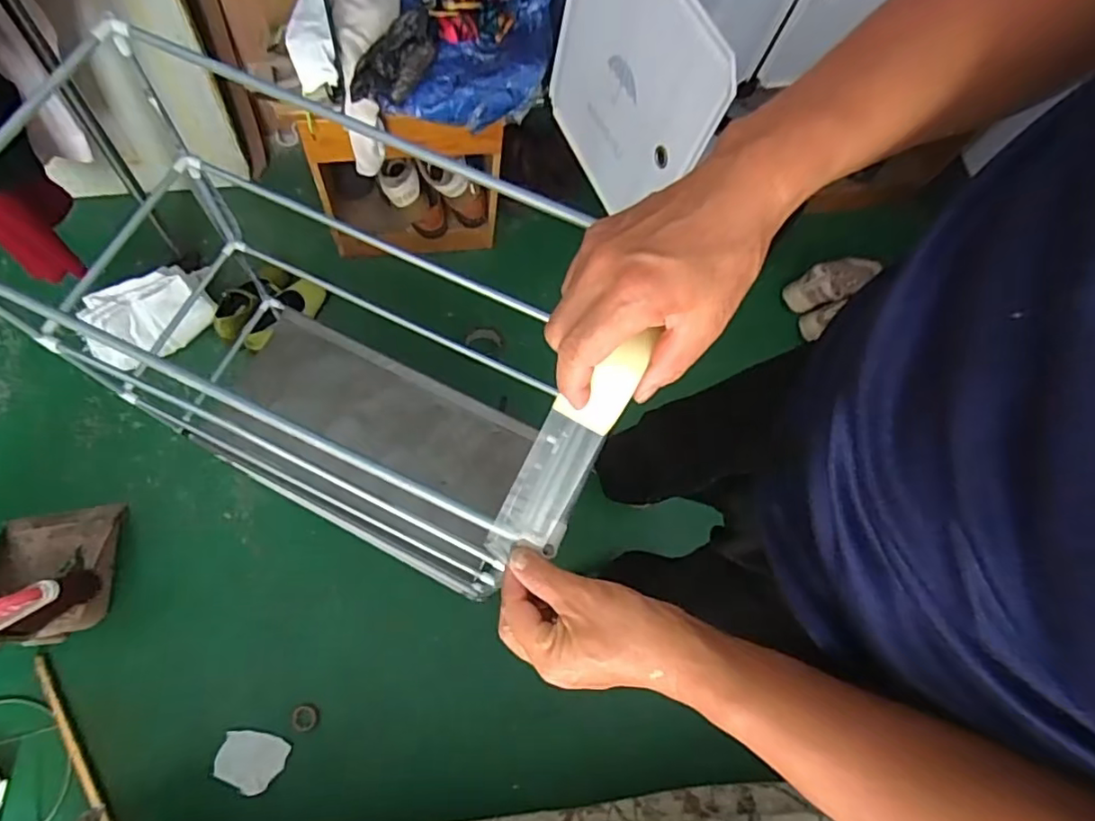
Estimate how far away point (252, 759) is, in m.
1.138
